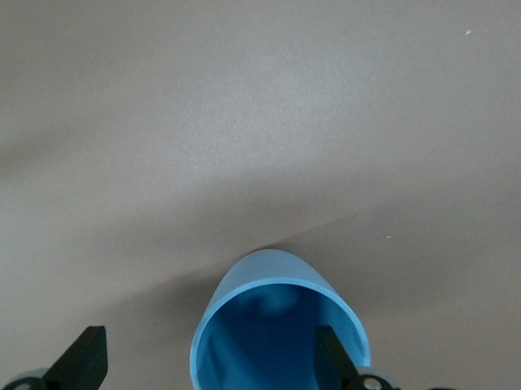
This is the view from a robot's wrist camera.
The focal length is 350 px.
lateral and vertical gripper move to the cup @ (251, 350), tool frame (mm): right 22, then down 41
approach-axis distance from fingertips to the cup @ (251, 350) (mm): 60
